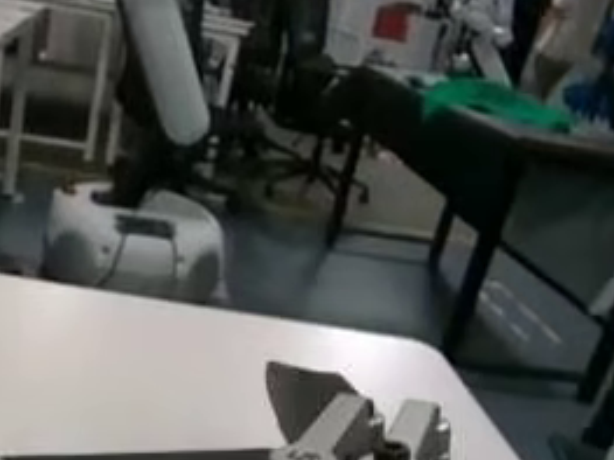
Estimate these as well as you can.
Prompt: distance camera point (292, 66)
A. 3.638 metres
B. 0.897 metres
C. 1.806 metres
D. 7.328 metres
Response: A

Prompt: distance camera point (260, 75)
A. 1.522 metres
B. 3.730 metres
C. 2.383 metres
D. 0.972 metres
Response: B

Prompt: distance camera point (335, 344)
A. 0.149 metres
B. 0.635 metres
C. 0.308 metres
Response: B

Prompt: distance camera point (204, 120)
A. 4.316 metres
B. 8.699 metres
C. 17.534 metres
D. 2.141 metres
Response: D

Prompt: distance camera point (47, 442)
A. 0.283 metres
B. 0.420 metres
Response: B

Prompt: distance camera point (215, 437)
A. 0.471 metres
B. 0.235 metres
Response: A

